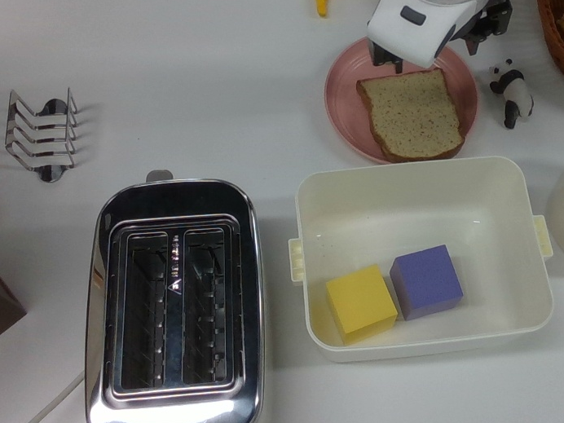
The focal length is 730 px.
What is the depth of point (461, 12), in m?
0.604
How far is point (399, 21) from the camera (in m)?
0.614
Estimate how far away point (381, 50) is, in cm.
74.0
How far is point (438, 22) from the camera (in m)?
0.606
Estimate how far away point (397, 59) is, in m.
0.773
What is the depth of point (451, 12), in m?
0.604
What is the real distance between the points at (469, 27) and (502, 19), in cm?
7.3
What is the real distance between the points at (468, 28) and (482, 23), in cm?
9.3
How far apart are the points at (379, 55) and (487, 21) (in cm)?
12.3
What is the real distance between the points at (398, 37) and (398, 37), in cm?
0.1
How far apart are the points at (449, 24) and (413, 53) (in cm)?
3.8
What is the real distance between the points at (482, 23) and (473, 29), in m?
0.025
